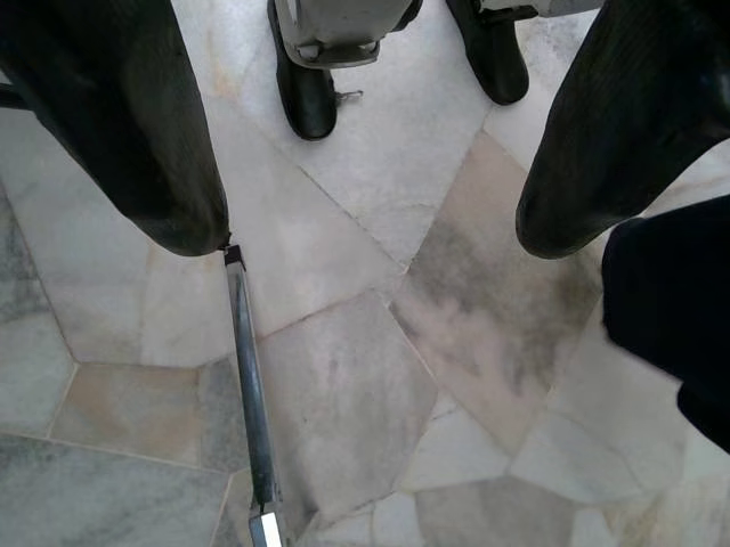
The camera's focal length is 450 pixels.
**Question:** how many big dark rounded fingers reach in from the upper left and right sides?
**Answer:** Two

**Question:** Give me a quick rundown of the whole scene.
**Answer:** The camera looks down at a floor of irregular stone pieces in white, grey and pinkish tones. Dark rounded fingers and a grey part come in from the top, and a narrow silvery strip with a black end runs down the left of centre. A dark navy shape pokes in at the right edge.

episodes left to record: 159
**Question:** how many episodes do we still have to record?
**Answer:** There are 159 episodes left to record.

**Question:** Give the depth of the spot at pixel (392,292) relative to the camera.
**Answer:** About 63.9 cm.

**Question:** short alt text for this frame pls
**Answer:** Long shiny strip over marble floor

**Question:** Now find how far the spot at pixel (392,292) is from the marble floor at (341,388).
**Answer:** About 15.4 cm.

